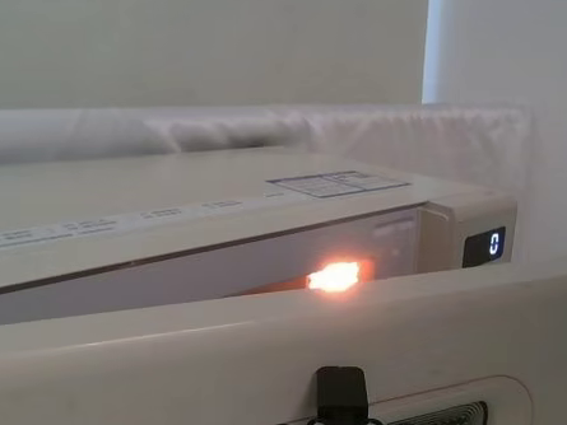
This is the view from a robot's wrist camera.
depth at the point at column 196, row 0 = 633 mm
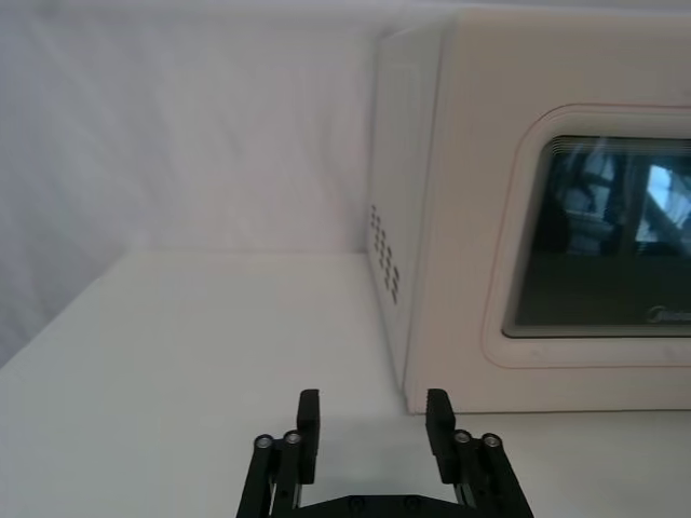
depth at the point at column 122, row 397 = 312 mm
